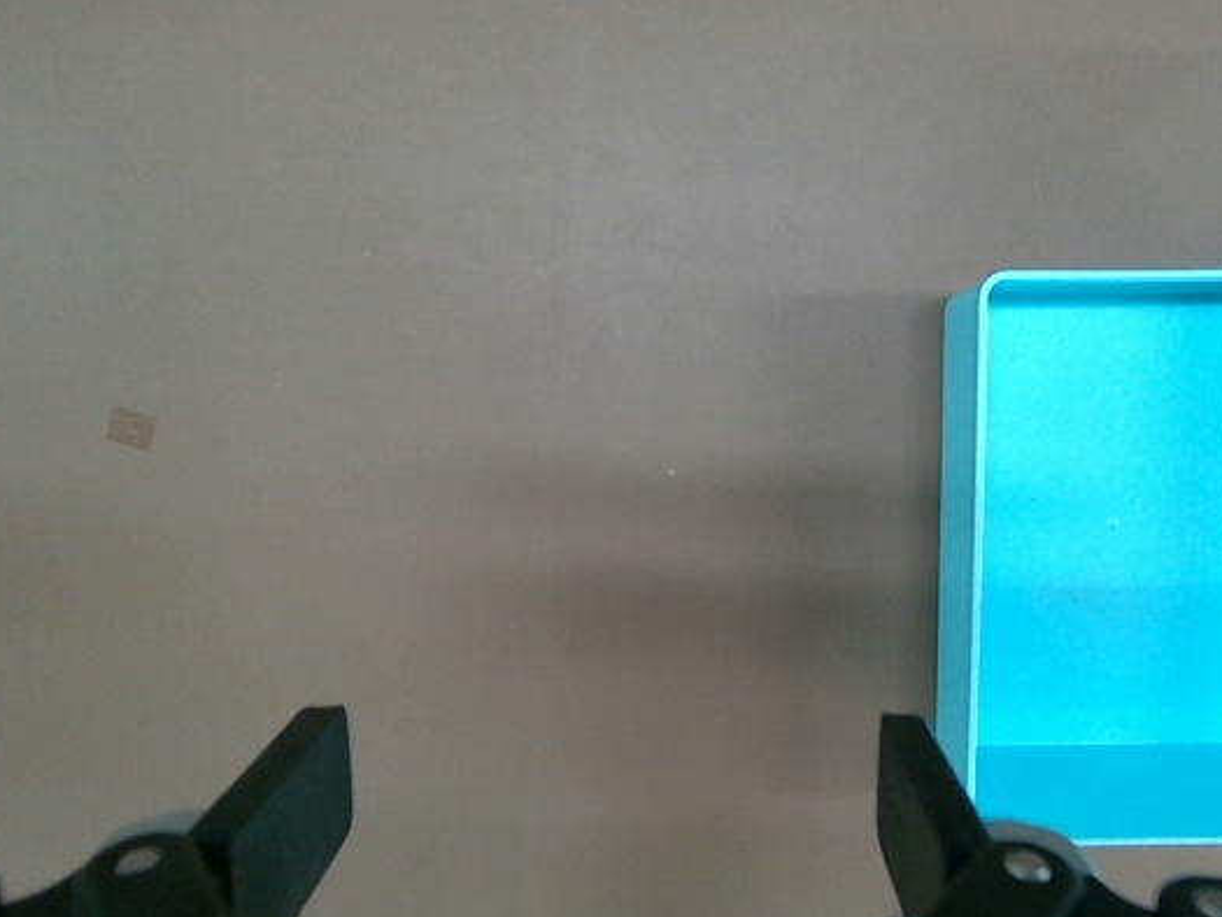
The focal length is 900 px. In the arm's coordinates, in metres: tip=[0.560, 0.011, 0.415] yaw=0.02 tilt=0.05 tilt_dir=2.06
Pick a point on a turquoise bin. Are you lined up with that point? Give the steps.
Turquoise bin: pixel (962, 543)
Spot straight below the gripper: (675, 454)
Offset right in the image: about 0.164 m
Offset up in the image: about -0.044 m
Image right, in the arm's axes = (cos(yaw), sin(yaw)) = (cos(0.02), sin(0.02)) = (1.000, 0.020)
Image up, in the arm's axes = (-sin(yaw), cos(yaw)) = (-0.020, 1.000)
Move = offset right * image right + offset up * image up = 0.164 * (1.000, 0.020) + (-0.044) * (-0.020, 1.000) = (0.165, -0.041) m
Target = tip + move = (0.560, 0.011) + (0.165, -0.041) = (0.725, -0.030) m
Length of the move = sqrt(0.165^2 + (-0.041)^2) = 0.170 m
Lined up (within 0.02 m)? 0.170 >= 0.02, so no
